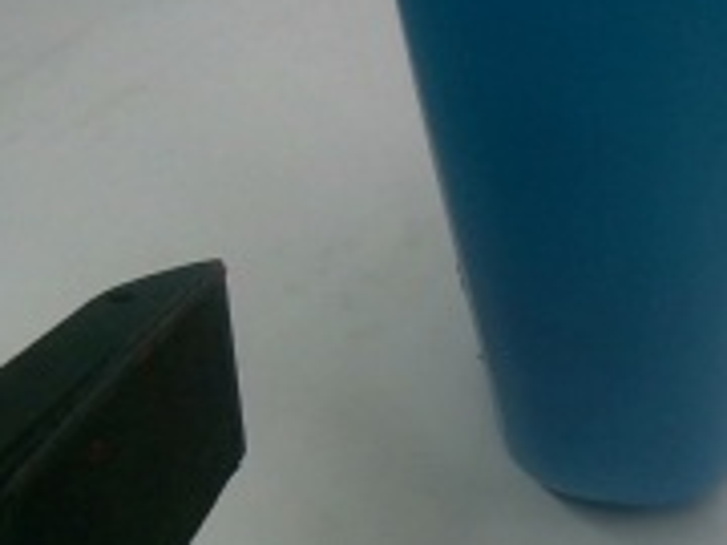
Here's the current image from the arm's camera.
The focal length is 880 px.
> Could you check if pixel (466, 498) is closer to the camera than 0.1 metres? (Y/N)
N
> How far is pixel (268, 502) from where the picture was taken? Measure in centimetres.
20.3
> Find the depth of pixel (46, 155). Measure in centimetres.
30.1
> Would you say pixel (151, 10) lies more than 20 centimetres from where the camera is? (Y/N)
Y
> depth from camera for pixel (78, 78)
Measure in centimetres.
32.3
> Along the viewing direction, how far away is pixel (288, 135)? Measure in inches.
10.9
